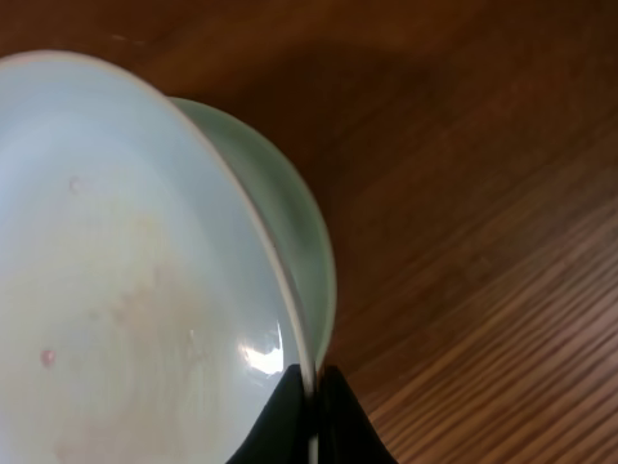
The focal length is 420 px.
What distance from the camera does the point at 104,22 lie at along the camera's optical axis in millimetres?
238

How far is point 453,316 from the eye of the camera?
0.211 meters

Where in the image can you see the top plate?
[98, 258]

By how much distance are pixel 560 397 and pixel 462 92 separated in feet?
0.528

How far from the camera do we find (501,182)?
0.211 meters

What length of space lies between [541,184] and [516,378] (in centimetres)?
9.8

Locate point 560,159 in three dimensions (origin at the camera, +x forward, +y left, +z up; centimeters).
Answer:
(20.8, -12.7, 3.7)

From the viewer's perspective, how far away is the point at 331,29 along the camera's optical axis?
0.733 feet

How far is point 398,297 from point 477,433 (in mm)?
78

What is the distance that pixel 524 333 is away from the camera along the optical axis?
20.7 centimetres

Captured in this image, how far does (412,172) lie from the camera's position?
216mm

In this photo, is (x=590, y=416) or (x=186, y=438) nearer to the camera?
(x=186, y=438)

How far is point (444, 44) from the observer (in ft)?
0.709

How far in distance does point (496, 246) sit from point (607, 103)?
0.090 meters

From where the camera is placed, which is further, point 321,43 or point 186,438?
point 321,43

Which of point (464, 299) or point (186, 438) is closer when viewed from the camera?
point (186, 438)

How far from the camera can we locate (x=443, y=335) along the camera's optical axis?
0.692 feet

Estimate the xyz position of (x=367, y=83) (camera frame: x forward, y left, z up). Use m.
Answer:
(0.220, -0.031, 0.079)
